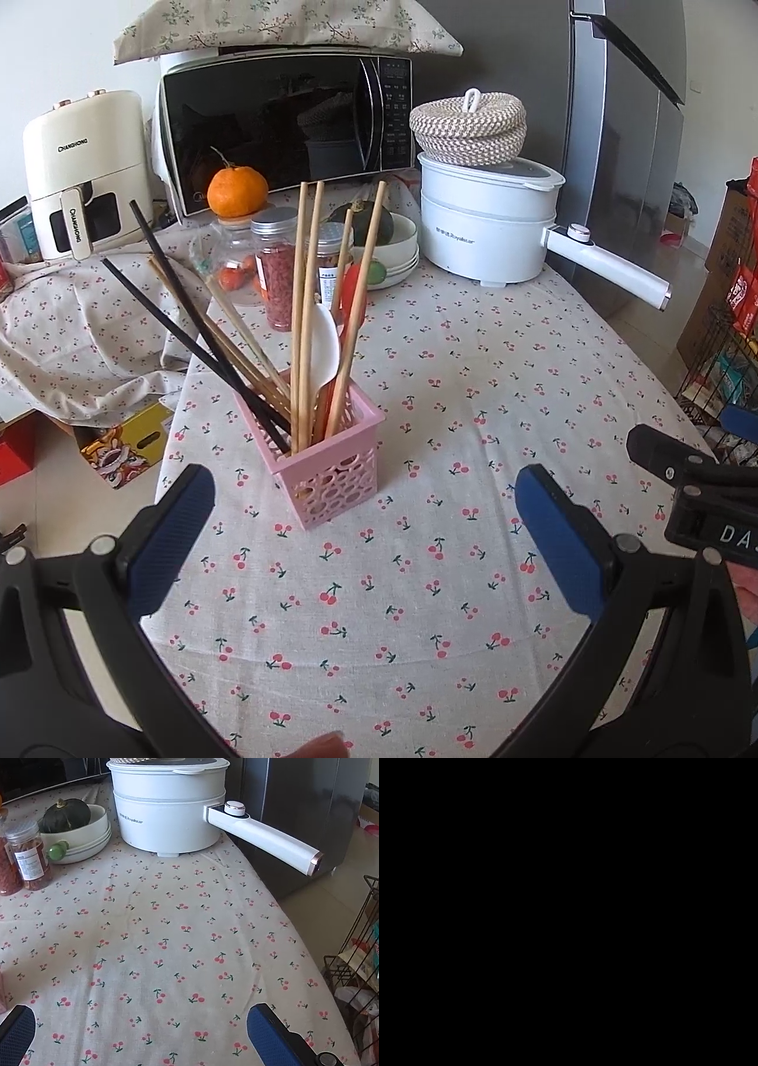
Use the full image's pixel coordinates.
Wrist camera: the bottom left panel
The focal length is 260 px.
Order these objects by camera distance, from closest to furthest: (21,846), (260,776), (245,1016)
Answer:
(245,1016) → (21,846) → (260,776)

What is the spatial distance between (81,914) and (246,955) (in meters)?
0.245

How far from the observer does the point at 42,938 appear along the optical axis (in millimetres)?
316

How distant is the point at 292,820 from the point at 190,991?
1.885 feet

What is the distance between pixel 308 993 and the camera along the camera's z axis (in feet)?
0.907

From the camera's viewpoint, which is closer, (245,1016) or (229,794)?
(245,1016)

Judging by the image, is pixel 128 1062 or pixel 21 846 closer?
pixel 128 1062

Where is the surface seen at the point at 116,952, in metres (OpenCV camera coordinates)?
(-0.092, 0.052, 0.311)

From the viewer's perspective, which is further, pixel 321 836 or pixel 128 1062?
pixel 321 836

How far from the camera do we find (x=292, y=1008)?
262 mm

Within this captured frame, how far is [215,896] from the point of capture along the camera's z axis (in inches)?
16.08

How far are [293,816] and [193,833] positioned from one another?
356 millimetres

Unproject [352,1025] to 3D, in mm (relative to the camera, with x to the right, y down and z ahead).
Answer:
(289, 177, 337)

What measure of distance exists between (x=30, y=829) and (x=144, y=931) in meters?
0.246

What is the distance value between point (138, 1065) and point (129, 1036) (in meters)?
0.033

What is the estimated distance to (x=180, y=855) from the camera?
1.619 feet

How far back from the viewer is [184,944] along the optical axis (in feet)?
1.082

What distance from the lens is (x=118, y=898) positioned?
38.8 centimetres

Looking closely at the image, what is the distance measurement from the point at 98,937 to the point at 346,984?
0.430 metres

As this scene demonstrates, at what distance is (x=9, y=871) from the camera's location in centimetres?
36.0

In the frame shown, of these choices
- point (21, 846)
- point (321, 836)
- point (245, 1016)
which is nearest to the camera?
point (245, 1016)

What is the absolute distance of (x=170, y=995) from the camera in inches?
10.71

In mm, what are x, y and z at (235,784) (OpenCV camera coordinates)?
(121, -310, 559)
